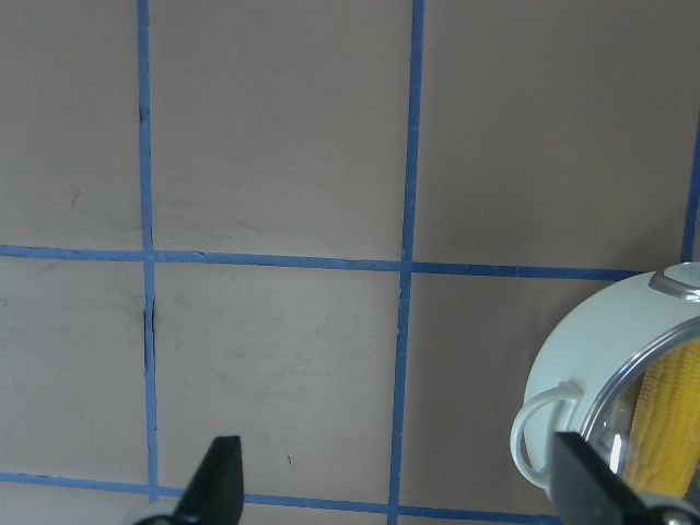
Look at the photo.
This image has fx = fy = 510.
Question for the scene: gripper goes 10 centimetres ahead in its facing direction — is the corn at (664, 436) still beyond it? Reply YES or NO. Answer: YES
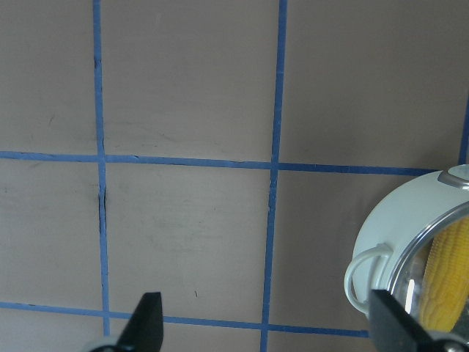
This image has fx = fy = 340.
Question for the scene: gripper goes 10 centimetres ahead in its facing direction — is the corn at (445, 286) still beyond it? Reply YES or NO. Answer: YES
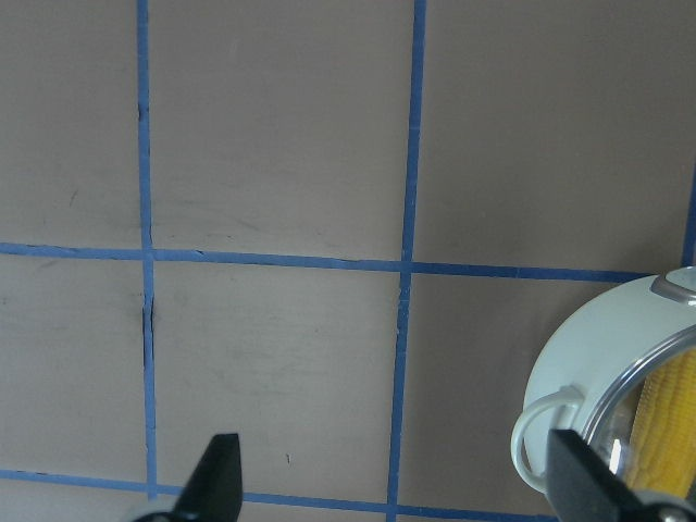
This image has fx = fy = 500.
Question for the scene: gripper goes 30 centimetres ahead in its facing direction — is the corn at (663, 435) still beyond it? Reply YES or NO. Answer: NO
